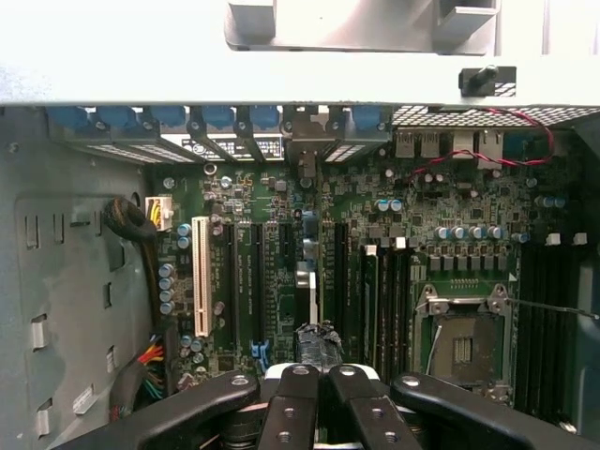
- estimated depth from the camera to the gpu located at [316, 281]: 21.6 centimetres
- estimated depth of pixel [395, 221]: 27.5 centimetres
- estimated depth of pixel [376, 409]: 8.7 centimetres
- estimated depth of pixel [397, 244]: 25.9 centimetres
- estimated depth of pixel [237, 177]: 27.0 centimetres
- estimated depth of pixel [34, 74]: 11.7 centimetres
